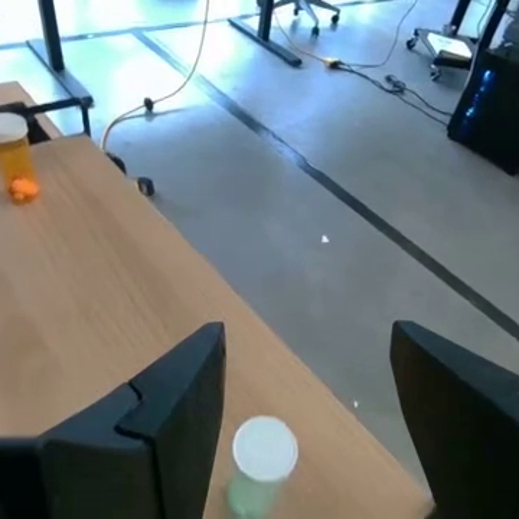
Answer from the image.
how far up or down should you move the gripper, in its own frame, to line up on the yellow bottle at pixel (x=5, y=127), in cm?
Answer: 3.0 cm up
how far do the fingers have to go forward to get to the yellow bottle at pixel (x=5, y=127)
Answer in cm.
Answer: 22.3 cm
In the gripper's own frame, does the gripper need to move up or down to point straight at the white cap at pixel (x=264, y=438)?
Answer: Down
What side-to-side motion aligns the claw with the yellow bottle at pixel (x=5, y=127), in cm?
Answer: 18.9 cm left
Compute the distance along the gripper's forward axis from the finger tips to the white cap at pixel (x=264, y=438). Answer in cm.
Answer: 5.3 cm
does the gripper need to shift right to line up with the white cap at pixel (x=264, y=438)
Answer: No
